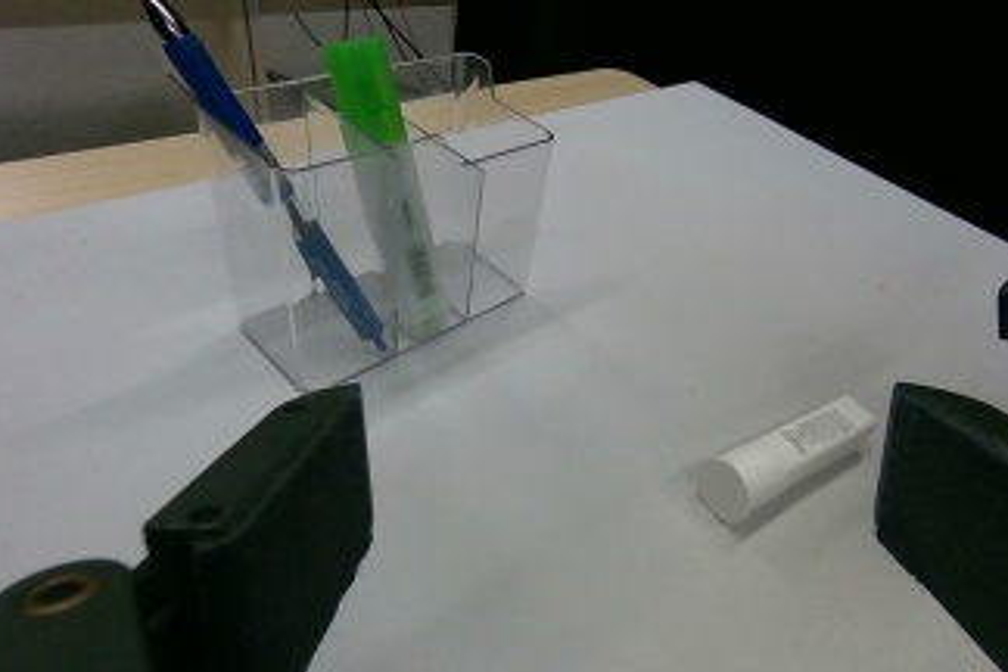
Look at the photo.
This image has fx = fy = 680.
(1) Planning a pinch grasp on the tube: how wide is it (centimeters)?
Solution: 2.2 cm
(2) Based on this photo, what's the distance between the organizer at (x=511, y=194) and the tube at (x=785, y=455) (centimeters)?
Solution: 15.7 cm
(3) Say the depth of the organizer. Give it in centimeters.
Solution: 29.1 cm
